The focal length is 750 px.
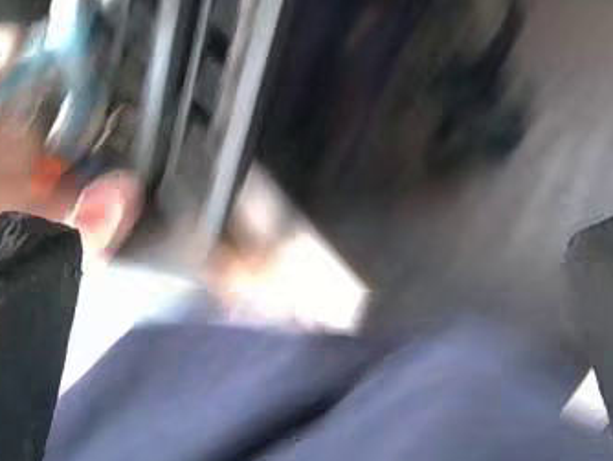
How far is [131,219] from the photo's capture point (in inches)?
40.55

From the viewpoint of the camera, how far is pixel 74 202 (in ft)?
3.398

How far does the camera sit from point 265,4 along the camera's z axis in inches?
36.76

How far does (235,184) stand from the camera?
1.027 metres

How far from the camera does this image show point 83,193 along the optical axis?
1049 mm

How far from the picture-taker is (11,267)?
0.077 metres

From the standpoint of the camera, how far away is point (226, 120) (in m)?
0.993

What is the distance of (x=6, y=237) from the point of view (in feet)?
0.273

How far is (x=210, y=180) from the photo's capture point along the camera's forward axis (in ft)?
3.412

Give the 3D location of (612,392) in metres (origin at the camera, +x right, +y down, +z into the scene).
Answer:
(0.037, 0.020, 0.095)
